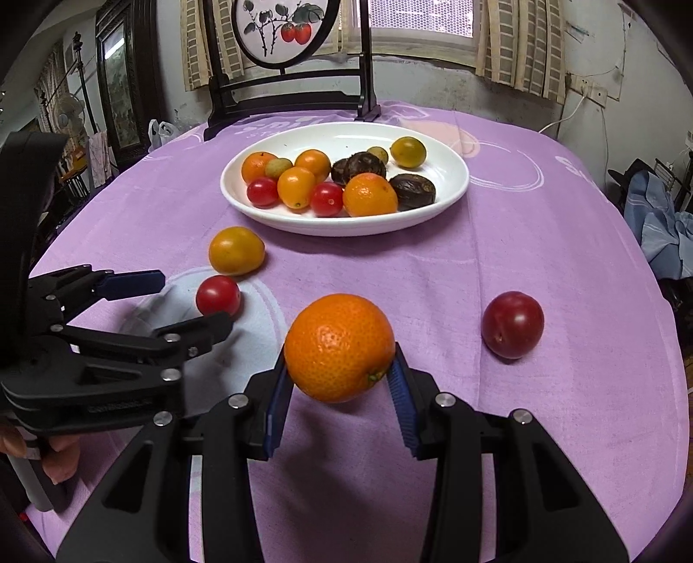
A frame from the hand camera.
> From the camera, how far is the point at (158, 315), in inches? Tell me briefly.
The range from the camera to the point at (158, 315) is 6.7 inches.
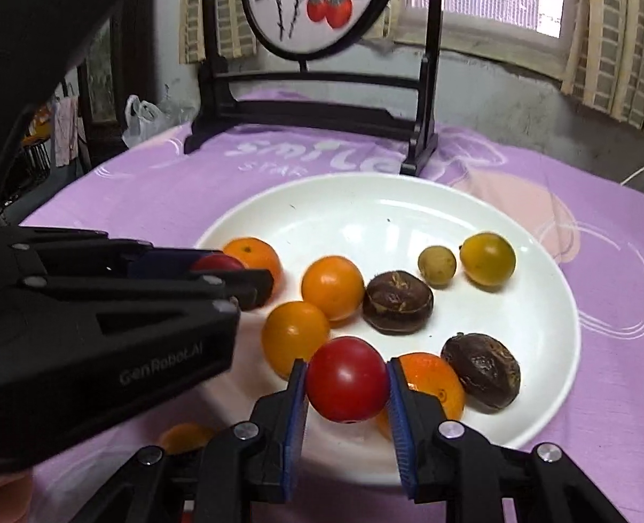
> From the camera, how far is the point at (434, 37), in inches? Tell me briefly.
The range from the camera to the point at (434, 37) is 11.5 inches.
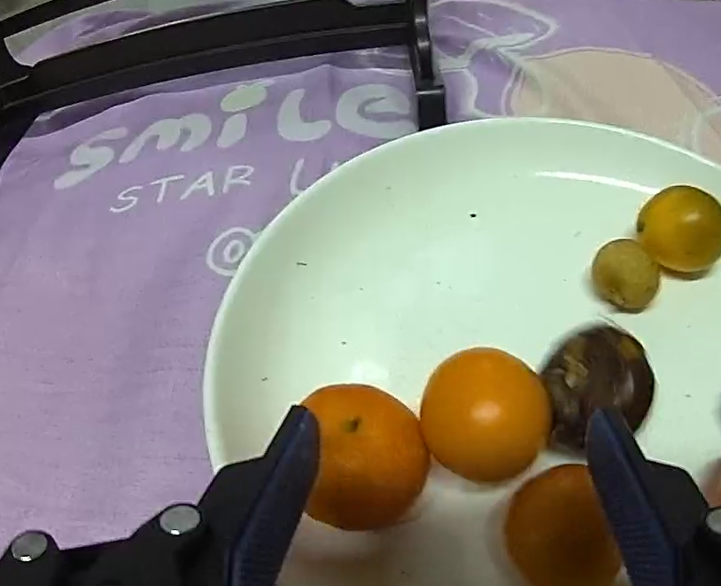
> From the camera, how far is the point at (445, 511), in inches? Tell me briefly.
The range from the camera to the point at (445, 511) is 6.3 inches.
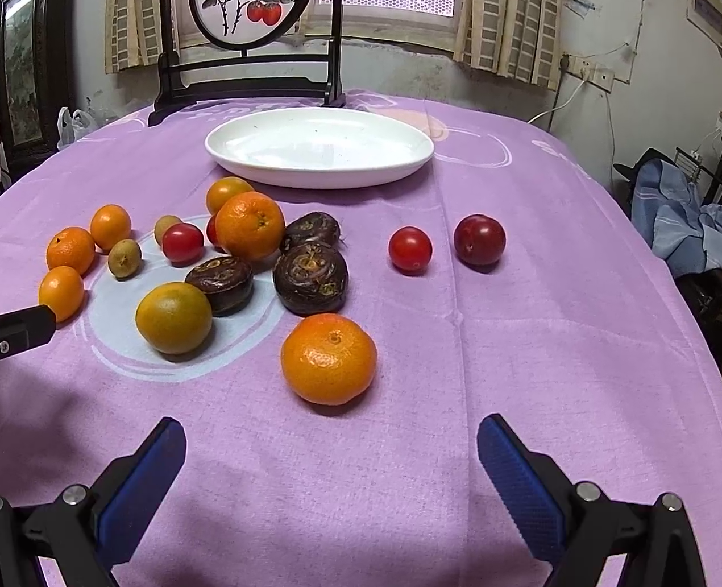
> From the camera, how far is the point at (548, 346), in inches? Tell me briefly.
The range from the camera to the point at (548, 346) is 7.6 inches.
